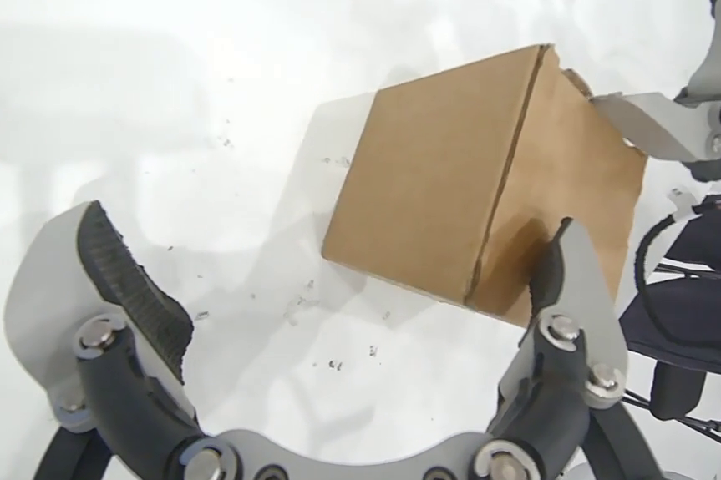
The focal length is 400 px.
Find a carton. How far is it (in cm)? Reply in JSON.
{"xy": [467, 193], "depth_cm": 11.6}
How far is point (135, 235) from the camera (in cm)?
13.3
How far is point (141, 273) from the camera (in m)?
0.100
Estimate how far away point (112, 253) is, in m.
0.091
